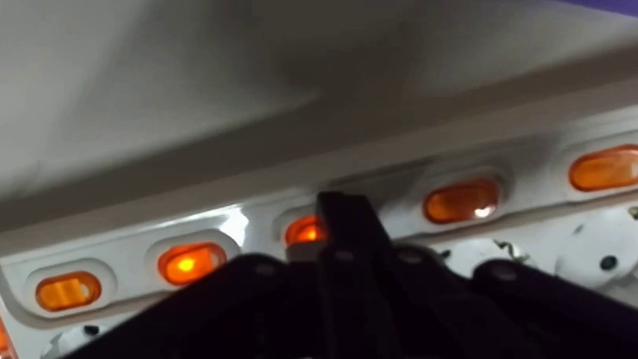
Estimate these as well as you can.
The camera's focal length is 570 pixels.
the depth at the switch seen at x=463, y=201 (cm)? 16.9
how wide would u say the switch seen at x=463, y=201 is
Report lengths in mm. 12
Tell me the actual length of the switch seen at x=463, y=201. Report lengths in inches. 0.9
